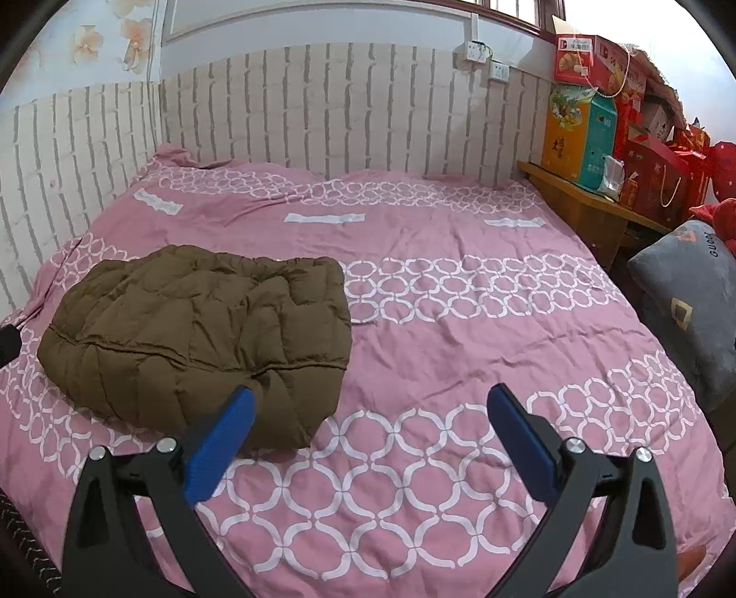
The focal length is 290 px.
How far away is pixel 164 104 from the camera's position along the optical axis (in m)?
0.731

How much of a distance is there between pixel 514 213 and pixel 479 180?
29.8cm

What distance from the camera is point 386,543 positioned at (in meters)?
0.179

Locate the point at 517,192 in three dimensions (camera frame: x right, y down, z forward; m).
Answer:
(0.564, -0.404, 0.916)

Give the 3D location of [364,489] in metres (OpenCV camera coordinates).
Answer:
(-0.003, 0.179, 0.226)

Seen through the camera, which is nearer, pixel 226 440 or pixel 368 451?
pixel 226 440

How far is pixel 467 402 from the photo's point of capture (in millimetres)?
310

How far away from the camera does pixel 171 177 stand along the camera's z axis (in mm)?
772

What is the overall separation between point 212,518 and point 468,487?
248mm

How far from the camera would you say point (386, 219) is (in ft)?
2.372

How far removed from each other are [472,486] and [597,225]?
95.1 centimetres

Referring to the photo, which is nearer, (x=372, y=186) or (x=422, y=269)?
(x=422, y=269)

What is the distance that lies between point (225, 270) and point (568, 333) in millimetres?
559

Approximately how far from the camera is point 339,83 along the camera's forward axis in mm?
804

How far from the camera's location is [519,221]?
30.07 inches

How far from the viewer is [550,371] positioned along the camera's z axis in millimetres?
344

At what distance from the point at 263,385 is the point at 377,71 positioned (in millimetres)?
1047

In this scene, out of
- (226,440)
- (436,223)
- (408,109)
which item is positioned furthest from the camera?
(408,109)

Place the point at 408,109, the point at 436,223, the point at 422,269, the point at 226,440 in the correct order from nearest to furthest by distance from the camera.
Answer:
the point at 226,440
the point at 422,269
the point at 436,223
the point at 408,109

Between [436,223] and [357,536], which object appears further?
[436,223]

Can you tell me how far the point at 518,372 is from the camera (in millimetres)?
346

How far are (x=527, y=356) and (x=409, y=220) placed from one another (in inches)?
18.74

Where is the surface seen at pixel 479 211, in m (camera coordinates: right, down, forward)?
(0.347, -0.274, 0.818)
